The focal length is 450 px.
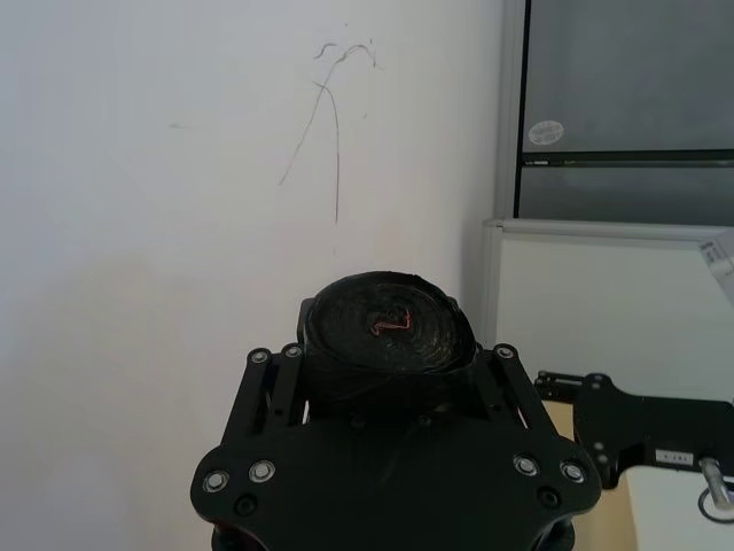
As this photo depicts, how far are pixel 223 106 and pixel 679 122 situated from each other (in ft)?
3.873

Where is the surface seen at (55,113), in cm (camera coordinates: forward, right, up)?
(22.1, -15.5, 7.7)

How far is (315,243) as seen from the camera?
447 millimetres

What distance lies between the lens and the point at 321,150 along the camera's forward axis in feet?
1.437

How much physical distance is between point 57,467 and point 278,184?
0.812 feet

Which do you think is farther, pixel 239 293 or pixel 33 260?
pixel 239 293

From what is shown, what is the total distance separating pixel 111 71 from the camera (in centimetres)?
24.4

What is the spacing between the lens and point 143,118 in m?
0.265

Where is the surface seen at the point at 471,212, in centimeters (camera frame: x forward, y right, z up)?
(100.4, 22.9, 12.3)

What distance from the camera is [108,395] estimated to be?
24.7 centimetres

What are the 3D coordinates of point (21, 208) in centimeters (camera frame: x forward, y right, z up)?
(21.2, -16.5, 2.8)

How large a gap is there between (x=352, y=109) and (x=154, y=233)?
275 mm

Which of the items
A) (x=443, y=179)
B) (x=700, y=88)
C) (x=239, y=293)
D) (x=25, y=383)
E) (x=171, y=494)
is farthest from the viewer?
(x=700, y=88)

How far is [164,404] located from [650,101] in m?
1.266

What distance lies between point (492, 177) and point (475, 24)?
0.412m

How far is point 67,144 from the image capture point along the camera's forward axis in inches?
8.96

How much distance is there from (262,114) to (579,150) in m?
1.074

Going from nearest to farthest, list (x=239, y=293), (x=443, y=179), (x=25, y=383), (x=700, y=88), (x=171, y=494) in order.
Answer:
(x=25, y=383), (x=171, y=494), (x=239, y=293), (x=443, y=179), (x=700, y=88)

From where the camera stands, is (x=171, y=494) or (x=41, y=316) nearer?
(x=41, y=316)

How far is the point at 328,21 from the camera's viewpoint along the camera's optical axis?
0.420 m

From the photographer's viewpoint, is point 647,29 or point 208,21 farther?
point 647,29

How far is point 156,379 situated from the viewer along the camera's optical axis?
27.7cm

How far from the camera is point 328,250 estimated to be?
46.8cm
